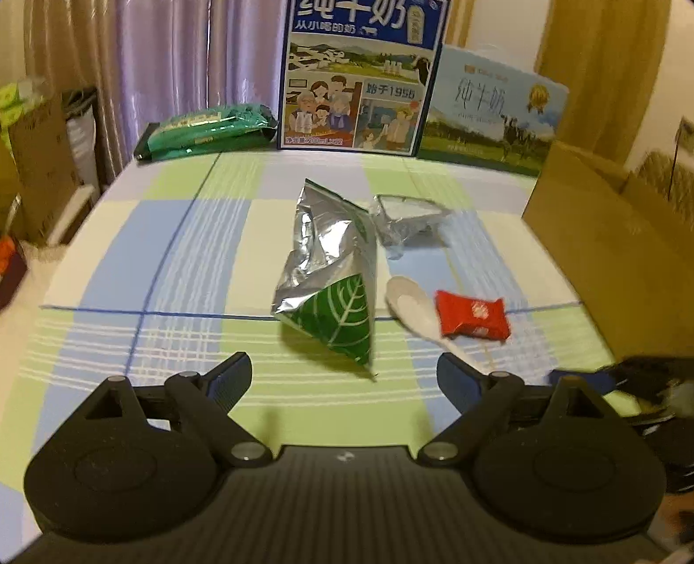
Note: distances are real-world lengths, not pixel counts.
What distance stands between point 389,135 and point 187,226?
329 millimetres

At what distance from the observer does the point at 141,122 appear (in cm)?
107.7

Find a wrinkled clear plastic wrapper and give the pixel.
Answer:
(407, 218)

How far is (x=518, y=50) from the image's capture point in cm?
54.3

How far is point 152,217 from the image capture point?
316 millimetres

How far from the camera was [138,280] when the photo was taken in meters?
0.254

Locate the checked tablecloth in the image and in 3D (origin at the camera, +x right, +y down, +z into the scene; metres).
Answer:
[180,242], at (-0.164, -0.039, 0.295)

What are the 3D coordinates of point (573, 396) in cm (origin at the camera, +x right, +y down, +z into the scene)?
(6.3, 3.2, 7.1)

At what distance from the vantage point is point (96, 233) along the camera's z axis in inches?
11.18

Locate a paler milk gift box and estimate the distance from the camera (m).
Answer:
[493, 112], 0.450 m

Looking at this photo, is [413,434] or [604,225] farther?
[604,225]

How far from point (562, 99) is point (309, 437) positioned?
63.7 centimetres

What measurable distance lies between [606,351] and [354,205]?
31.7 cm

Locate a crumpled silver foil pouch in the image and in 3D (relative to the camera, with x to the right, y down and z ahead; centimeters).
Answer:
(328, 277), at (-1.3, -0.3, 22.9)

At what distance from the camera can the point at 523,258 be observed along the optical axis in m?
0.357

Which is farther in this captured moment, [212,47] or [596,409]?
[212,47]

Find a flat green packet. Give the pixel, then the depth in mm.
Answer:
(207,132), 406 mm

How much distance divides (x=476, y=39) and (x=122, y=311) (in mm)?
994

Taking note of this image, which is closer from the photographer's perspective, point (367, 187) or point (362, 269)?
point (362, 269)

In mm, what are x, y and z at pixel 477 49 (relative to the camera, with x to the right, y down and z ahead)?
(362, -642, 692)

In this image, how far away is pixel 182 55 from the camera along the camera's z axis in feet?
3.087

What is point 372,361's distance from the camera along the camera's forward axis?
0.785ft
